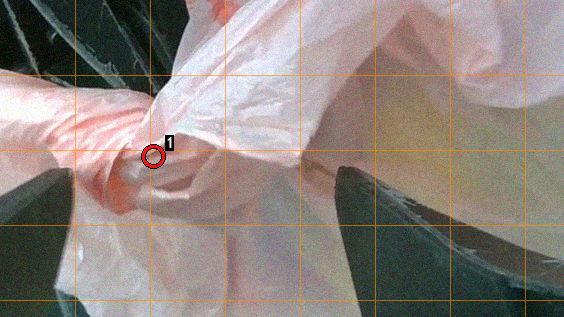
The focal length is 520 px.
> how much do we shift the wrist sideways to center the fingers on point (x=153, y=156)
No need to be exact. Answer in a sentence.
I need to move sideways to line up with point (x=153, y=156), and the move is 13 mm to the left.
